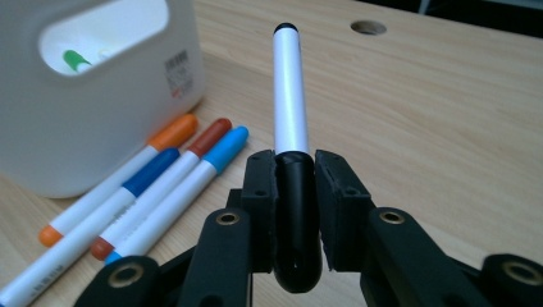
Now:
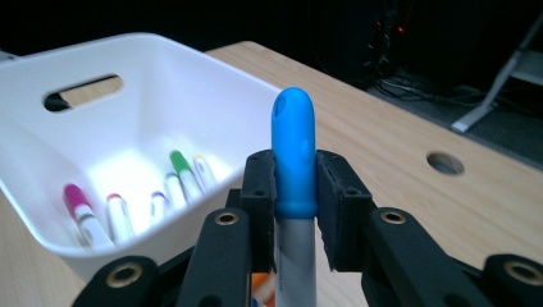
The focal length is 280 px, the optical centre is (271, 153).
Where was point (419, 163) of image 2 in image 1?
[344, 30]
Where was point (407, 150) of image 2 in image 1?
[331, 22]
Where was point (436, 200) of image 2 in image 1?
[360, 54]
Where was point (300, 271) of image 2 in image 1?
moved
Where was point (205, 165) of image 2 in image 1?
[111, 55]
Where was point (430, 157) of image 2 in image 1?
[355, 26]
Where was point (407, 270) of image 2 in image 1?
on the gripper
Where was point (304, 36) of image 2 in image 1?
out of view
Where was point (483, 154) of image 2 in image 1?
[403, 16]
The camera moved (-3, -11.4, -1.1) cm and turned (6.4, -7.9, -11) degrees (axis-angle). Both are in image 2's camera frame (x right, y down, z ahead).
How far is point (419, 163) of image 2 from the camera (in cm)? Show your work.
Same point in image 1: (344, 30)
Lens distortion: small
With the camera's turn undone = (344, 30) rotated by (-6.4, 7.9, 11) degrees = (403, 80)
Parallax in y = 80 - 163 = -83 px
Pixels from centre = 80 - 153 = -73 px
Depth = (focal length * move down - pixels from centre * move ahead) / parallax = (280 * (-11.4) - (-73) * (-1.1)) / (-83) = (-3192 - 80.3) / (-83) = -3272.3 / (-83) = 39.4 cm
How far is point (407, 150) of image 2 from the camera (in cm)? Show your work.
Same point in image 1: (331, 22)
Lens distortion: small
With the camera's turn undone = (331, 22) rotated by (-6.4, 7.9, 11) degrees = (391, 71)
Parallax in y = 71 - 150 = -79 px
Pixels from centre = 71 - 153 = -82 px
Depth = (focal length * move down - pixels from centre * move ahead) / parallax = (280 * (-11.4) - (-82) * (-1.1)) / (-79) = (-3192 - 90.2) / (-79) = -3282.2 / (-79) = 41.5 cm
